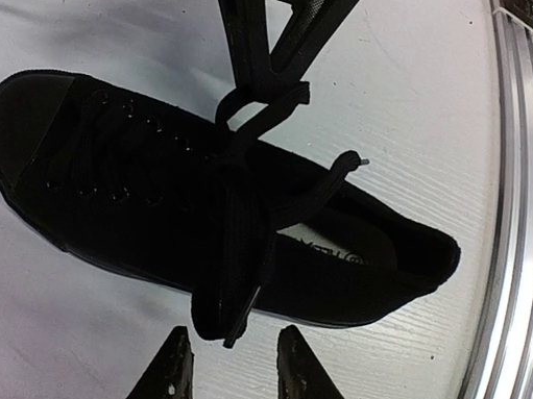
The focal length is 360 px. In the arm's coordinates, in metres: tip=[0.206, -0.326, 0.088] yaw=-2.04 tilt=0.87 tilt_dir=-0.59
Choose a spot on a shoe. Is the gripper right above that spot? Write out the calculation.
Shoe: pixel (159, 195)
Going straight down, the gripper lands at: (239, 337)
Error right in the image ~ -0.029 m
Error up in the image ~ 0.056 m
Image right, in the arm's axes = (cos(yaw), sin(yaw)) = (cos(-2.04), sin(-2.04)) = (-0.452, -0.892)
Image up, in the arm's axes = (-sin(yaw), cos(yaw)) = (0.892, -0.452)
Move = error right * image right + error up * image up = -0.029 * (-0.452, -0.892) + 0.056 * (0.892, -0.452) = (0.063, 0.001) m
Target = tip + move = (0.206, -0.326) + (0.063, 0.001) = (0.269, -0.325) m
Length of the move = sqrt(0.063**2 + 0.001**2) = 0.063 m
Lined up (within 0.02 m)? 0.063 >= 0.02, so no
